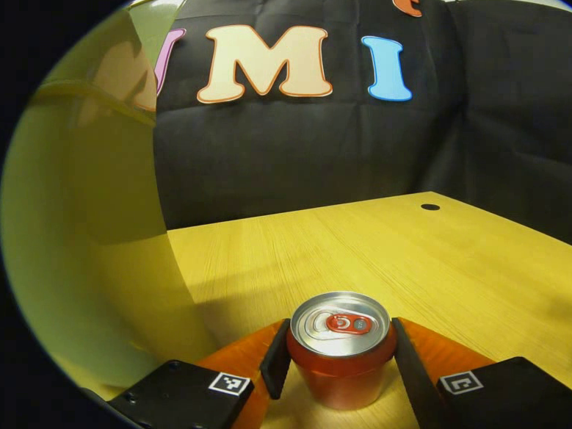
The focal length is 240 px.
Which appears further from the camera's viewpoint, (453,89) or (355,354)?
(453,89)

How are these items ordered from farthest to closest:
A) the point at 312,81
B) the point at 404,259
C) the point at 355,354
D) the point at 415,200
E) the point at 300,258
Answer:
the point at 415,200, the point at 312,81, the point at 300,258, the point at 404,259, the point at 355,354

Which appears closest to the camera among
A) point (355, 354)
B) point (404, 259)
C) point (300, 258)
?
point (355, 354)

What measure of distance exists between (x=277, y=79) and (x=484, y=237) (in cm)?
64.0

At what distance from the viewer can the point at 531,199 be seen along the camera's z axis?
44.5 cm

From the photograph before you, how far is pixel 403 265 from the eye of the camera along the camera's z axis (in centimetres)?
31.6

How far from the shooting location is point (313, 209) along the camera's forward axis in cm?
64.9

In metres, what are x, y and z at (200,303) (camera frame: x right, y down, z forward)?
(-0.121, 0.131, 0.283)

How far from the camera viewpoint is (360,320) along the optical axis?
0.319 feet

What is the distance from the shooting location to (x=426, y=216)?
50.8 centimetres

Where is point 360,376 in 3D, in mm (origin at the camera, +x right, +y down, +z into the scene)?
(28, 83, 78)

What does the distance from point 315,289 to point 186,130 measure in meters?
0.483

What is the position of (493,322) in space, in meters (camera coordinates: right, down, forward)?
(0.219, 0.139, 0.155)

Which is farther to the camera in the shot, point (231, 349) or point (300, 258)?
point (300, 258)

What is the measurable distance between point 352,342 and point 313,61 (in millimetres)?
670

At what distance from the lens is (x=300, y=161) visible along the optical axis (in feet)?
1.951

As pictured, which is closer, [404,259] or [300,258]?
[404,259]

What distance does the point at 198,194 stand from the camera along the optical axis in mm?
562

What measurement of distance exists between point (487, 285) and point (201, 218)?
2.043 ft

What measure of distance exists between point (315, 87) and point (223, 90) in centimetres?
23.4

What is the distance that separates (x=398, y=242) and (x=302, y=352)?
0.362 meters

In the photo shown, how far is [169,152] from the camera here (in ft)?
1.649

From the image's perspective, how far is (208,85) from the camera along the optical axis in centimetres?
46.6
